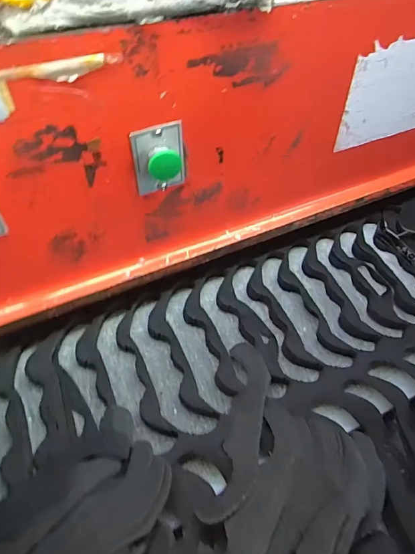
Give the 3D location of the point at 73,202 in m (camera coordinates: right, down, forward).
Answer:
(-0.154, -0.088, 0.478)

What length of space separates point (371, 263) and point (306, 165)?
9.01 inches

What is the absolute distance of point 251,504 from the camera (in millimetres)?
459

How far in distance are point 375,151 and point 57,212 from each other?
49.9 centimetres

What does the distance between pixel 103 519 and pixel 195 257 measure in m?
0.34

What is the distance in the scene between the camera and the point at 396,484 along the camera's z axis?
1.648 ft

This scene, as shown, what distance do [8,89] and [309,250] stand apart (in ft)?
1.72

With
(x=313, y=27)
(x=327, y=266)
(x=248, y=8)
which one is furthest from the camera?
(x=327, y=266)

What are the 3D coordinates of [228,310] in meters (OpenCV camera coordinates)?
(0.035, 0.050, 0.658)

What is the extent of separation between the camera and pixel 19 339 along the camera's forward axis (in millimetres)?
621

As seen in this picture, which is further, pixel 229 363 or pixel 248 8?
pixel 229 363

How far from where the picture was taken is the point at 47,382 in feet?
1.89

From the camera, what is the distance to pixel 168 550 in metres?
0.44

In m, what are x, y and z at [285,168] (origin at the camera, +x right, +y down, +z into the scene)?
(0.113, -0.158, 0.575)

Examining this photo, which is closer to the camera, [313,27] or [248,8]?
[248,8]

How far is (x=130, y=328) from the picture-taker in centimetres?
64.6

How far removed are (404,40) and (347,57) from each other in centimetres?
8.6

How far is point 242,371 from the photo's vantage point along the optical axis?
0.59 m

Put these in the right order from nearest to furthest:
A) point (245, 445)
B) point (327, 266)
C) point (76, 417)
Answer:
1. point (245, 445)
2. point (76, 417)
3. point (327, 266)

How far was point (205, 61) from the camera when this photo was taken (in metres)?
0.41

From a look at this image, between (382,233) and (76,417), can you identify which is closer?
(76,417)

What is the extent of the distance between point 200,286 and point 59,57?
15.82 inches

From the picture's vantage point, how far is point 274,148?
0.54 m
